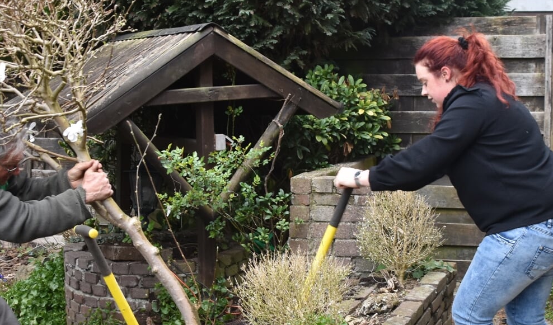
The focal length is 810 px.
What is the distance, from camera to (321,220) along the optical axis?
5521 millimetres

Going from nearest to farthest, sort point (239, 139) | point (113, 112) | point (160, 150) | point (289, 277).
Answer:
point (289, 277)
point (113, 112)
point (239, 139)
point (160, 150)

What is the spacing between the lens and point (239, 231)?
5.71 m

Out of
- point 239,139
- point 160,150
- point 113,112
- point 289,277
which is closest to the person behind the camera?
point 289,277

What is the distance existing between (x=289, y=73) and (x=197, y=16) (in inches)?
52.0

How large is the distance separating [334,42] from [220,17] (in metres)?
0.99

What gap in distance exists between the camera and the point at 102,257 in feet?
12.7

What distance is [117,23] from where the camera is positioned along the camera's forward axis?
415cm

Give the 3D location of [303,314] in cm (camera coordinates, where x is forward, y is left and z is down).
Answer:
(340, -11, 64)

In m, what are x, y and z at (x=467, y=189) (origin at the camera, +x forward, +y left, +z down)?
(3.75, -0.90, 0.13)

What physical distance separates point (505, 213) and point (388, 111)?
3406 mm

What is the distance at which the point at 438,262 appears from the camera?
16.8ft

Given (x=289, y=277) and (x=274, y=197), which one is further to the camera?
(x=274, y=197)

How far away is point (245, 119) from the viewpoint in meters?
6.63

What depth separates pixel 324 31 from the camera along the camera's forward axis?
20.3 feet

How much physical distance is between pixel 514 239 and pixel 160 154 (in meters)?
2.16

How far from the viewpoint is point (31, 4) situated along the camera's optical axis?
365 centimetres

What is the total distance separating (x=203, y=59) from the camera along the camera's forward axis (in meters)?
4.71

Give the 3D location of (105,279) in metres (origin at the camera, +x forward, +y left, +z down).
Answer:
(3.69, 0.78, 0.53)

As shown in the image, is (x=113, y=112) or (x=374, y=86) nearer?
(x=113, y=112)

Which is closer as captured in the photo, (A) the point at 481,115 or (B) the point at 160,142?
(A) the point at 481,115

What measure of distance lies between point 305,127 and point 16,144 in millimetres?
2917

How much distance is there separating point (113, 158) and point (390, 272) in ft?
9.11
